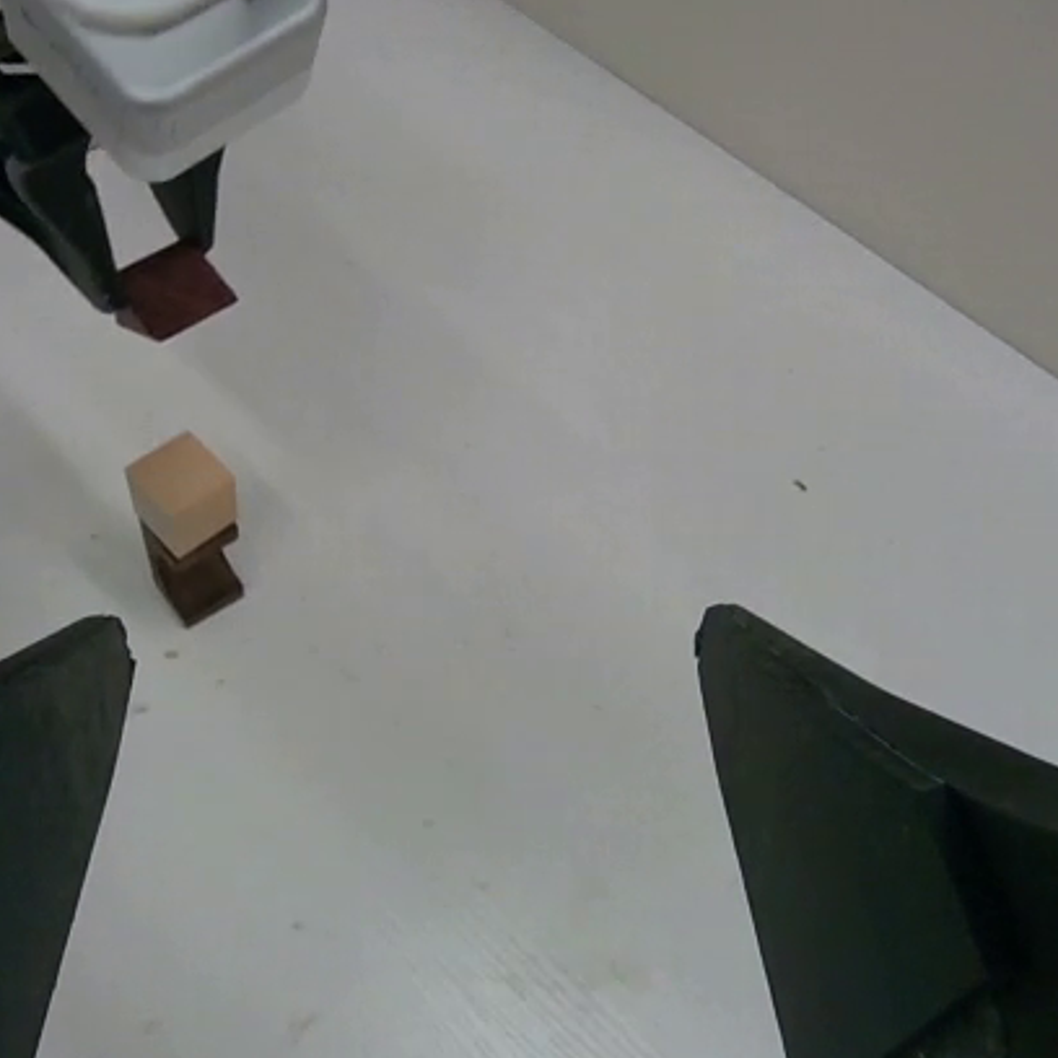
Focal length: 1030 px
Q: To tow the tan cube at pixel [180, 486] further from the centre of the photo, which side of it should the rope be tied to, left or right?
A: left
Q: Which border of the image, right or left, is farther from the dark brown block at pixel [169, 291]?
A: right
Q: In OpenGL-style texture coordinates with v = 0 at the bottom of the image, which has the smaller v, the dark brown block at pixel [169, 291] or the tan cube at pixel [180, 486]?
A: the tan cube
